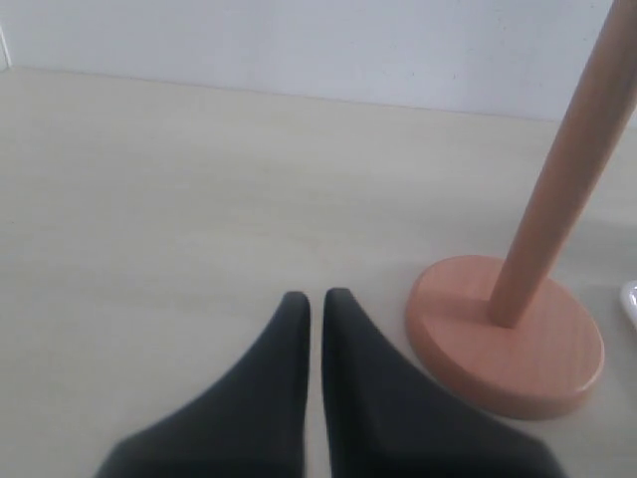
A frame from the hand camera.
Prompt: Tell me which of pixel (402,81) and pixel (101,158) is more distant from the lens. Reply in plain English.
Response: Pixel (402,81) is further away.

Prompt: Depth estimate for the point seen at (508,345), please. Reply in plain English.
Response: About 31 cm.

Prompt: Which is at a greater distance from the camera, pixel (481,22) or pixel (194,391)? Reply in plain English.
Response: Looks like pixel (481,22).

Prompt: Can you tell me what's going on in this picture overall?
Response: A pale, mostly bare surface fills the view, with a light wall behind it. On the right stands a pinkish-brown object with a round base and a leaning post, and a bit of something whitish peeks in at the right edge. Two dark, tapering gripper fingers reach in from the bottom.

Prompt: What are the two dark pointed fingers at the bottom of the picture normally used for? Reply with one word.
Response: Gripping

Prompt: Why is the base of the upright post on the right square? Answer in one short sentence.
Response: The base is actually round, not square.

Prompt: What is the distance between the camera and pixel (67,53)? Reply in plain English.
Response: 67 cm.

